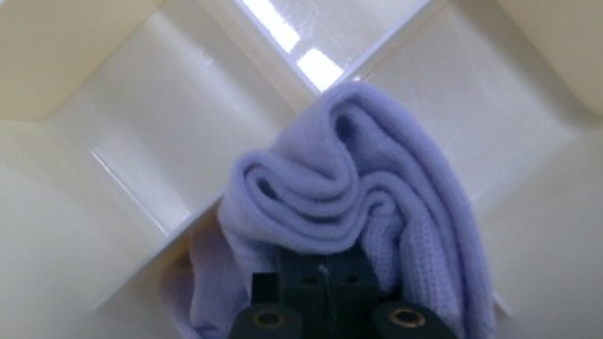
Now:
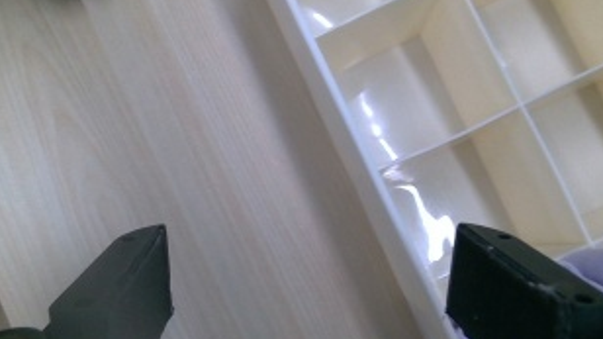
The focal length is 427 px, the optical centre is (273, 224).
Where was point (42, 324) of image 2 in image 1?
out of view
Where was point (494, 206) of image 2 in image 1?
[251, 83]
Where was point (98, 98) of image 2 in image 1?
out of view
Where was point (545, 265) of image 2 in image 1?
on the gripper
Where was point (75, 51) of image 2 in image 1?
out of view
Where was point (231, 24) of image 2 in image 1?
out of view
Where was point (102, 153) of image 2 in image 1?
out of view
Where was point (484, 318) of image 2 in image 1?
on the gripper
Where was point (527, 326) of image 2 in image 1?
on the gripper
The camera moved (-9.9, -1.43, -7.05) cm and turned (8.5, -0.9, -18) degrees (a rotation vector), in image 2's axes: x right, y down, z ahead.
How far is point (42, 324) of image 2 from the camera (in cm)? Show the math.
Same point in image 1: out of view, so can't triangulate
Depth ≈ 21.9 cm
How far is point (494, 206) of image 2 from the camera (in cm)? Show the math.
Same point in image 1: (251, 83)
Lens distortion: small
Without the rotation = (251, 83) rotated by (-8.5, 0.9, 18) degrees = (292, 151)
Disparity in x = 292 - 494 = -202 px
Pixels from centre = 292 - 273 = 19 px
Depth = (focal length · move right - pixels from centre · move ahead) / disparity = (427 · (-9.9) - 19 · (-7.05)) / (-202) = (-4227.3 - (-133.95)) / (-202) = -4093.35 / (-202) = 20.3 cm
